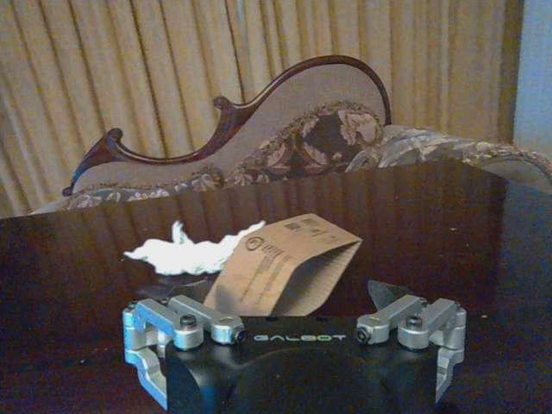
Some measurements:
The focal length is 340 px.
Query: If I'm looking through this camera, how far away is the brown cardboard sleeve at pixel (290, 264)? Use m.
Result: Roughly 0.21 meters.
Query: Say whether pixel (159, 134) sits closer to the lens than pixel (450, 166) does. True or false?
Result: false
Query: Compute the depth of pixel (83, 235) in camera coordinates. Use m.
Result: Depth: 0.42 meters.
Query: Camera distance of pixel (22, 154)? Use m.
Result: It's 2.20 meters away.
Query: For the log: distance between pixel (159, 134) and the brown cardboard sleeve at pixel (290, 264)? Use m.
Result: Looks like 2.17 meters.
Query: Quick one: depth of pixel (414, 108)? Use m.
Result: Roughly 2.18 meters.
Query: If I drew a straight line from pixel (83, 235) to pixel (100, 99), how long would it be? Use m.
Result: It comes to 2.03 meters.
